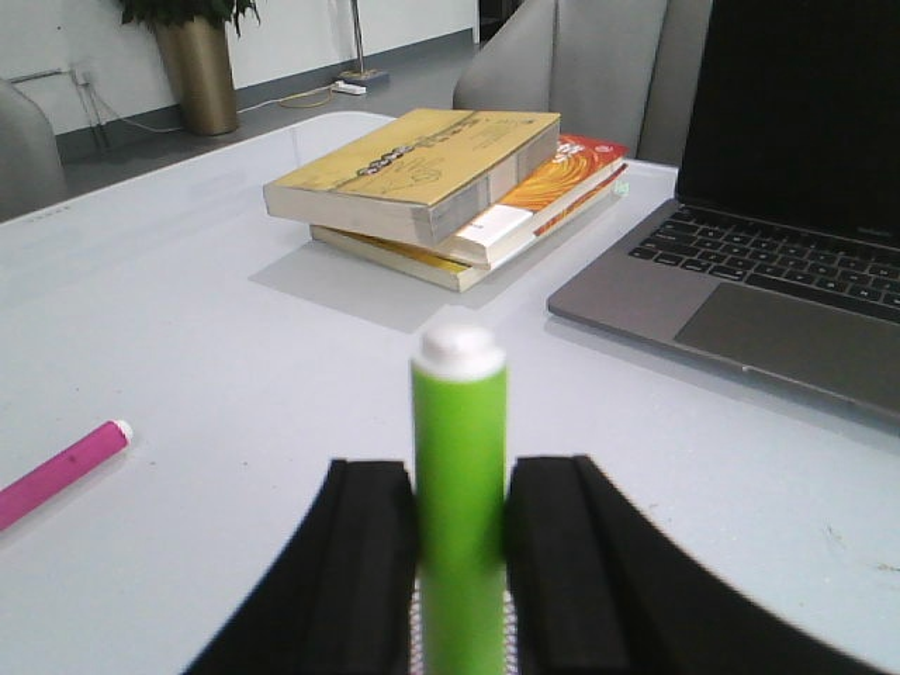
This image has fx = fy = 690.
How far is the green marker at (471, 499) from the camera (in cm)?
10.4
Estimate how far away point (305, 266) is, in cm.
52.1
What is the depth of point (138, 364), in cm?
41.8
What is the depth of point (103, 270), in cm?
52.8
